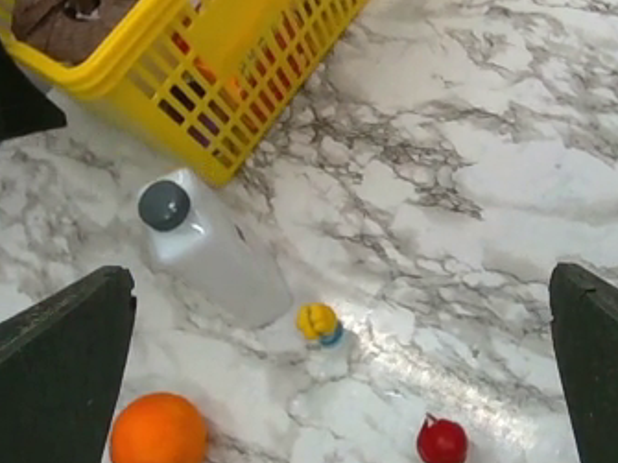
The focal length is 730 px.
### does the surface at (x=600, y=340) sit further than 80 mm away from the lens
Yes or no?
yes

### I need to know which of the dark cap @ (x=163, y=205) and the surface at (x=95, y=342) is farther from the camera.
the dark cap @ (x=163, y=205)

### Work out how far the orange ball @ (x=159, y=441) is from the camera's viewpoint.
572 mm

